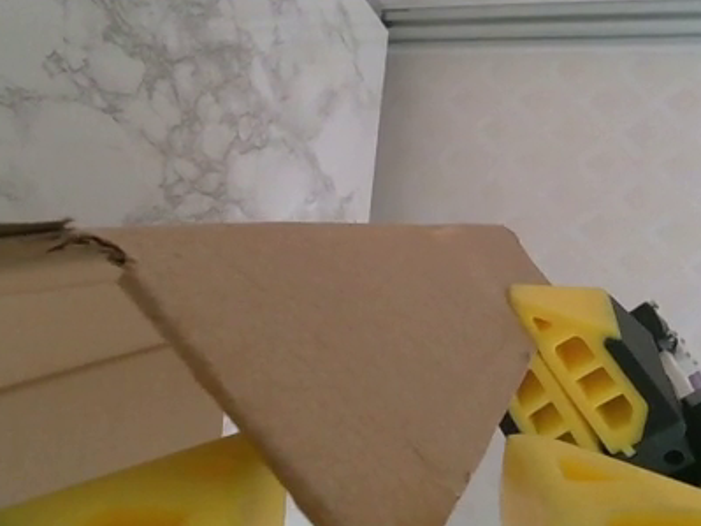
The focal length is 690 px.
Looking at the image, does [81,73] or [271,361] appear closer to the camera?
[271,361]

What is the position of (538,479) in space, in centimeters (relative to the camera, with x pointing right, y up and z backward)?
(2.1, -2.4, -7.6)

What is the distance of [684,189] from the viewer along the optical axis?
66.4 centimetres

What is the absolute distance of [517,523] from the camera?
3.34 inches

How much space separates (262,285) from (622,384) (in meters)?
0.162

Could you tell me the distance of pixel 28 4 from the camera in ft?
0.951

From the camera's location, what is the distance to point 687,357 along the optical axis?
30.9 centimetres

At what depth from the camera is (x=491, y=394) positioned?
140 millimetres

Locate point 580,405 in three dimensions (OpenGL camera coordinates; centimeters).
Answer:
(7.7, -4.7, -22.5)

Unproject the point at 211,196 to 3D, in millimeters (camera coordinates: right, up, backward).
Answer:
(-85, 41, -431)

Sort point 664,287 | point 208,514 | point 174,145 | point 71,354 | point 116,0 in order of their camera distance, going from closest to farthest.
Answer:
point 208,514 → point 71,354 → point 116,0 → point 174,145 → point 664,287

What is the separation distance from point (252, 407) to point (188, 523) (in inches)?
0.55

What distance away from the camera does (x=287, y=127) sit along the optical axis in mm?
520

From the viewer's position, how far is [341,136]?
0.625m

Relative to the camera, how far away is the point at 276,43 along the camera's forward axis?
495 mm

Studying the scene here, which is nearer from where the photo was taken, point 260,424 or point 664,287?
point 260,424

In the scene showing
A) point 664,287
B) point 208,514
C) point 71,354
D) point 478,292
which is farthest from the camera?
point 664,287

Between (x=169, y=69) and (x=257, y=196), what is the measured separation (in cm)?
12.6

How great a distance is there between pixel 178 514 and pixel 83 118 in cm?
29.0

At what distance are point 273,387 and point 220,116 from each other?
0.374 metres

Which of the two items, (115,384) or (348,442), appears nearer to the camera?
(348,442)

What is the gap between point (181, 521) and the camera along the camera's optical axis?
0.231 feet
